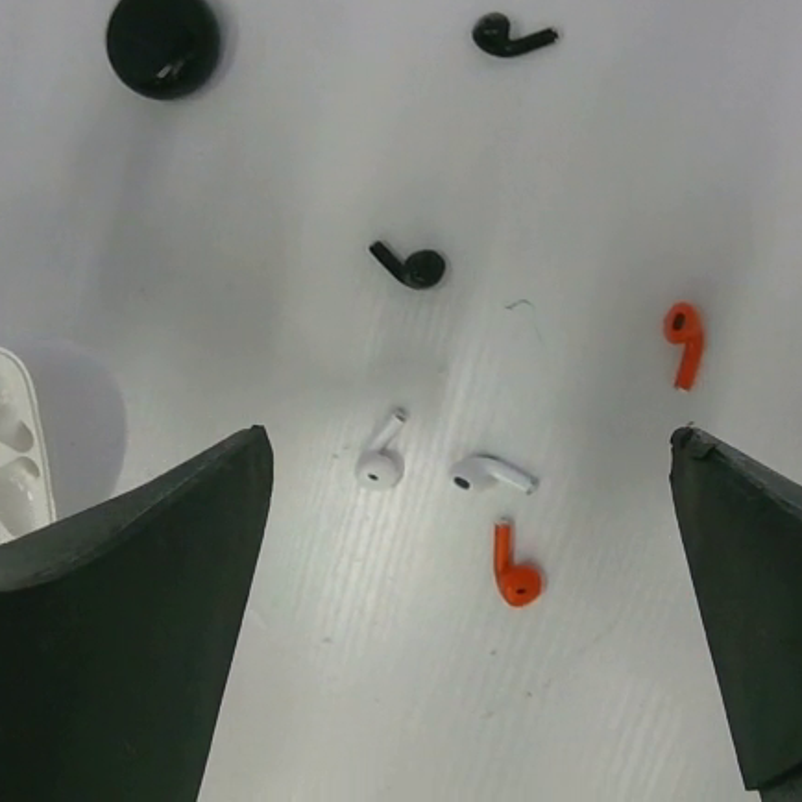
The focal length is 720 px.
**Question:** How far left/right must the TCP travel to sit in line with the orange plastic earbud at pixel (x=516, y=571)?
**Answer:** Right: 1.6 centimetres.

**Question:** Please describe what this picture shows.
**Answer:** Black, white and orange earbuds are scattered on a pale surface between two dark gripper fingers, with a round black object at the upper left and part of a white molded item at the left edge.

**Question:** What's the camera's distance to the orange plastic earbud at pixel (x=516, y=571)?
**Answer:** 27.5 centimetres.

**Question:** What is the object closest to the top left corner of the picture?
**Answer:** A round, glossy black object

